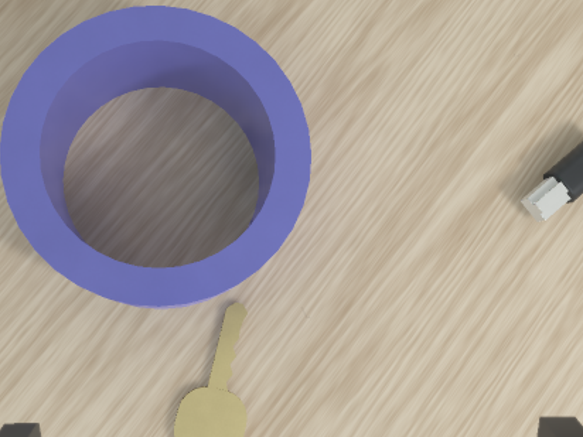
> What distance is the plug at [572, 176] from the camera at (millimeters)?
292 mm
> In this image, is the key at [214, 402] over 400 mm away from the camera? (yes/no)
No
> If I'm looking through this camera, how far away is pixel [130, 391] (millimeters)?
265 mm
